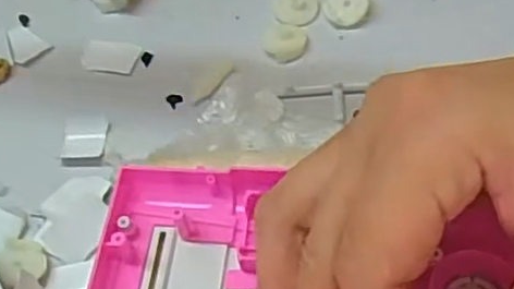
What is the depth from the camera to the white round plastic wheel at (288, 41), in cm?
37.0
